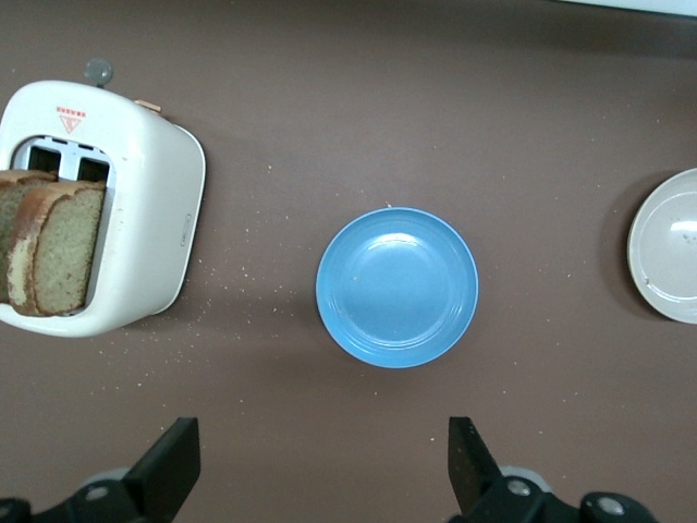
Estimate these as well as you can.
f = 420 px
1. How far is the blue plate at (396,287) from the end of the gripper fingers?
378 millimetres
2. Is it a move to the right to line the TCP up with the white toaster?
No
3. Tell me how much farther the gripper must advance to line up with the white toaster.
224 millimetres
